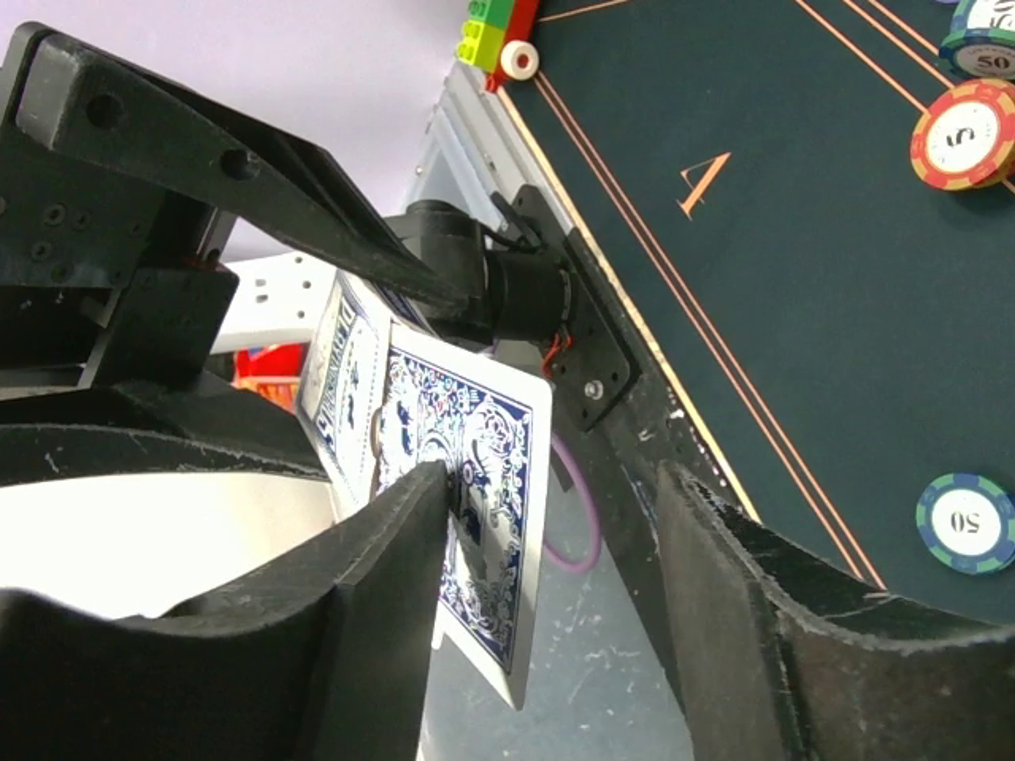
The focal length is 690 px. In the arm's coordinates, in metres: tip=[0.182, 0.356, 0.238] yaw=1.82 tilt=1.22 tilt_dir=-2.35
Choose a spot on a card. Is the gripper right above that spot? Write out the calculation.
Card: at (463, 416)
Going straight down, the gripper lands at: (987, 494)
Error right in the image ≈ -0.003 m
Error up in the image ≈ 0.019 m
Image right, in the arm's axes = (cos(yaw), sin(yaw)) = (cos(1.82), sin(1.82)) = (-0.247, 0.969)
Image up, in the arm's axes = (-sin(yaw), cos(yaw)) = (-0.969, -0.247)
Move = error right × image right + error up × image up = -0.003 × (-0.247, 0.969) + 0.019 × (-0.969, -0.247) = (-0.018, -0.008) m
Goal = tip + move = (0.182, 0.356) + (-0.018, -0.008) = (0.164, 0.348) m
Distance to move = √((-0.018)² + (-0.008)²) = 0.01970 m
Lined up (within 0.02 m)? 0.01970 < 0.02, so yes
